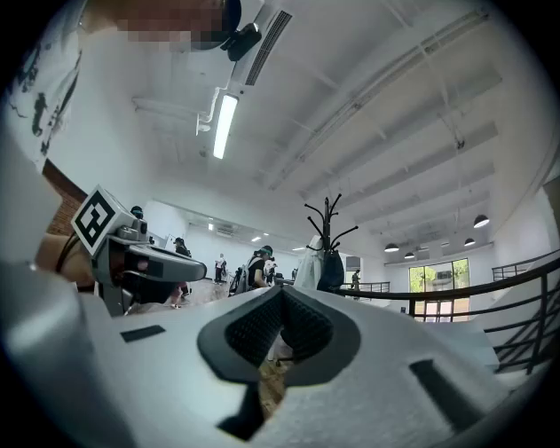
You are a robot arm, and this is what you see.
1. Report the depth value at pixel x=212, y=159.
292cm or so.
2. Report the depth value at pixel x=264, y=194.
394cm or so.
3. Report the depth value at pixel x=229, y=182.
350cm or so.
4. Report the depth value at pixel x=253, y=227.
376cm or so.
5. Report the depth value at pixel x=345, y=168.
292cm or so.
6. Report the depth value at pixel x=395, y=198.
344cm or so.
